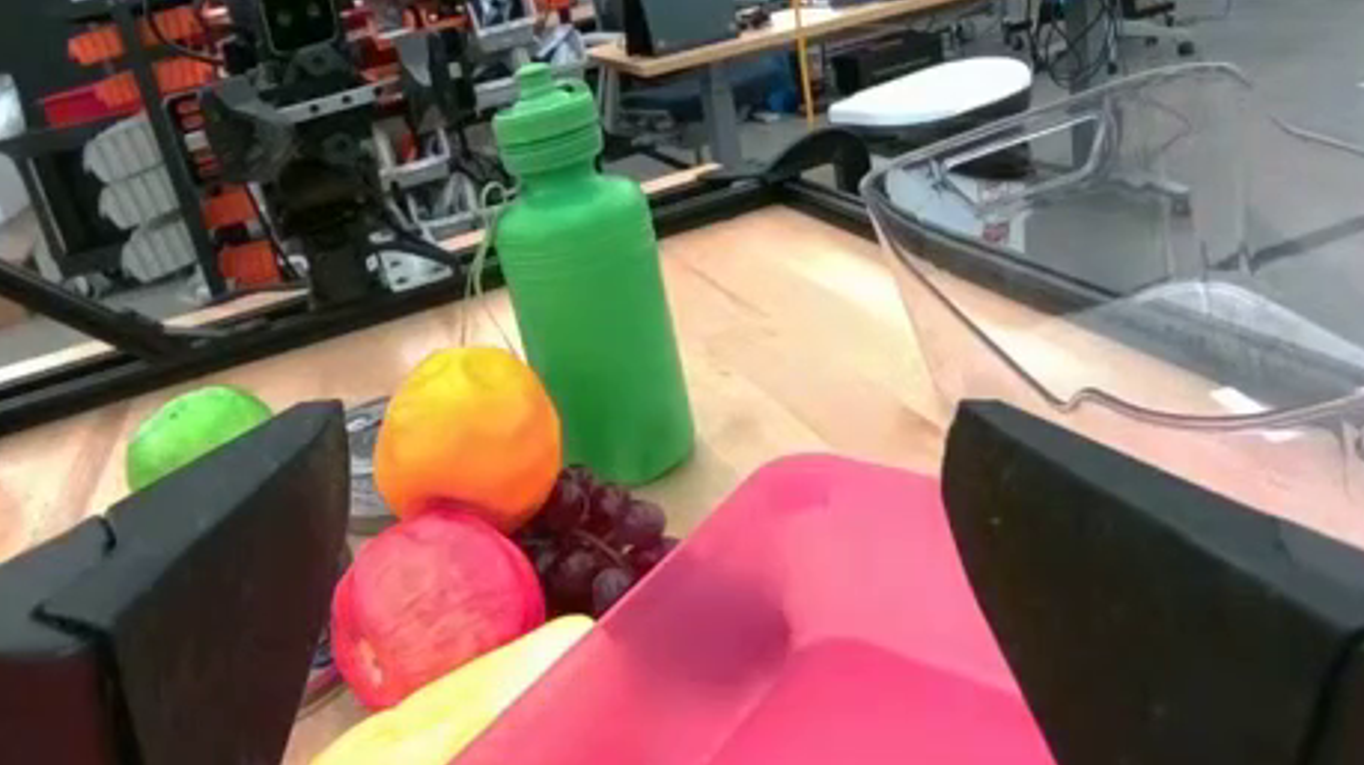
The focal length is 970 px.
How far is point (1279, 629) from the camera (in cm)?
6.2
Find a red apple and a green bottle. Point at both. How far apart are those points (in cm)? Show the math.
Red apple: at (436, 593), depth: about 30.5 cm
Green bottle: at (576, 239), depth: about 41.1 cm
Gap across the image: about 12.5 cm
Depth gap = 41.1 - 30.5 = 10.6 cm
Total distance = sqrt(gap across the image^2 + depth gap^2) = sqrt(12.5^2 + 10.6^2) = 16.4 cm
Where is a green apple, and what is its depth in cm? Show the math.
Location: (218, 412)
Edges: (125, 460), (249, 394)
Apparent span = sqrt((249 - 125)^2 + (460 - 394)^2) = 140 px
Real span: about 6.5 cm
Depth = focal length * real span / apparent span = 970 * 6.5 / 140 = 45.0 cm
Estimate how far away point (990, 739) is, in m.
0.269
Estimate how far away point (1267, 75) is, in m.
3.353
